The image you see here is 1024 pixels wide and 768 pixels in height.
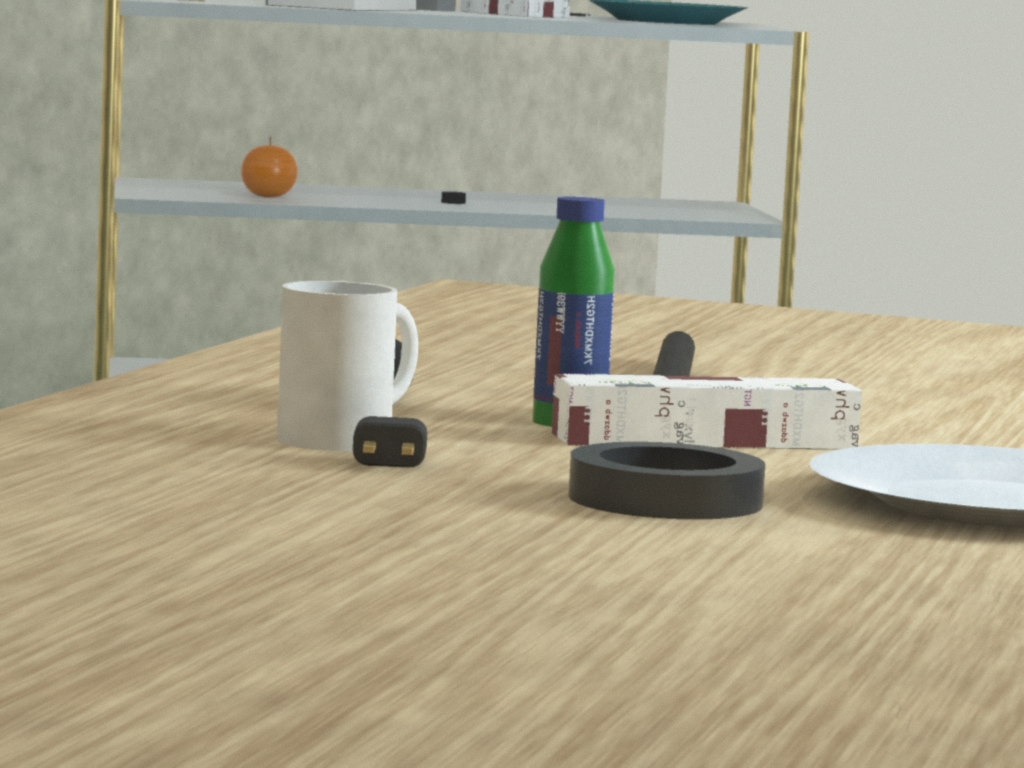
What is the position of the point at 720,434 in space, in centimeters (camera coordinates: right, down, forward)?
(12.8, 3.1, 188.2)

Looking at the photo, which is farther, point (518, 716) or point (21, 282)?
point (21, 282)

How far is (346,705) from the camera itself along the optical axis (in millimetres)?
1213

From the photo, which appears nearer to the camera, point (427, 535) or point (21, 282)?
point (427, 535)

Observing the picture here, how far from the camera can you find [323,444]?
5.921 feet

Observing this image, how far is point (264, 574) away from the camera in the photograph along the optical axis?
4.760 ft

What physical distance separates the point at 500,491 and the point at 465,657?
40.0 centimetres

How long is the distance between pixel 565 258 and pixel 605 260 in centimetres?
2.6

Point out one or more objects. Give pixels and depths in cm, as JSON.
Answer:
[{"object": "bottle", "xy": [573, 301], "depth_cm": 191.9}]

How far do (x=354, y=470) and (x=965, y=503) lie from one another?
13.57 inches

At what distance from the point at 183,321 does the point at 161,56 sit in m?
0.55

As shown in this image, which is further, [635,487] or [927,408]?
[927,408]

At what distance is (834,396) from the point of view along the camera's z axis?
1.89m

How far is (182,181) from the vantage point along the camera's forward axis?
3.84 meters

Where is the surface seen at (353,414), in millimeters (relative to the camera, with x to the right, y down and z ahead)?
(-93, 18, 1804)

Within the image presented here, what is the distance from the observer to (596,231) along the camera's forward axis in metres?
1.93

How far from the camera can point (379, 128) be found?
6.66 metres

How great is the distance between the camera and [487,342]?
91.48 inches
